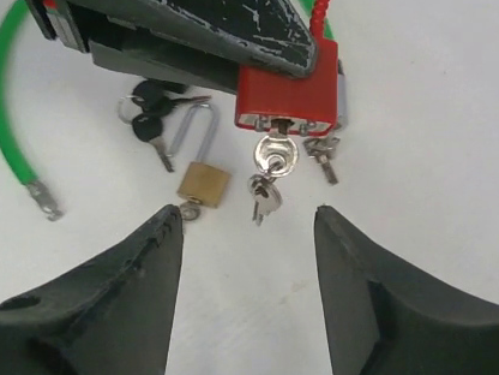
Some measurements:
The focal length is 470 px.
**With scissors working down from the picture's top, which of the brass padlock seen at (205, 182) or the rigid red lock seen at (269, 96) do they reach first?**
the rigid red lock

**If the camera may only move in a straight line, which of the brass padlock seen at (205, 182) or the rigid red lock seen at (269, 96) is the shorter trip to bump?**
the rigid red lock

